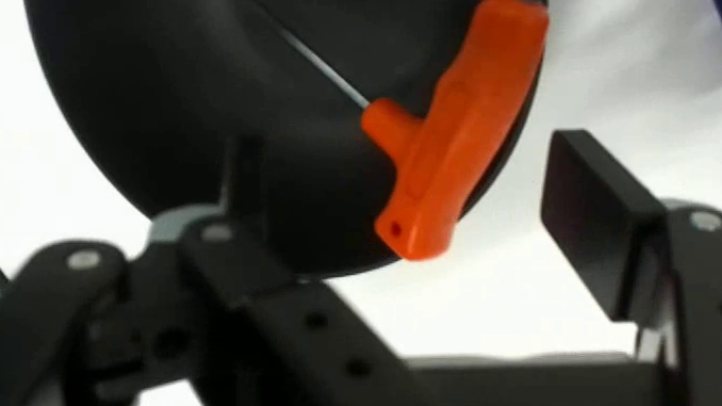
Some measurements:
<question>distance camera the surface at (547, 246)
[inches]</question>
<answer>Approximately 12.1 in.</answer>
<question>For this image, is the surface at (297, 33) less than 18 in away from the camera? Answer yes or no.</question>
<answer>yes</answer>
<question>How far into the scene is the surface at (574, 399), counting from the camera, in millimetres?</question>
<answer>97 mm from the camera.</answer>
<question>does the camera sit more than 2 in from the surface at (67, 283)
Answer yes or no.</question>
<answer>yes</answer>
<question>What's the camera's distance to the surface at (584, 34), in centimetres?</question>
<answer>The surface at (584, 34) sits about 26.9 cm away.</answer>
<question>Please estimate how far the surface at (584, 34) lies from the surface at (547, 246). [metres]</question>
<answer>0.084 m or so.</answer>
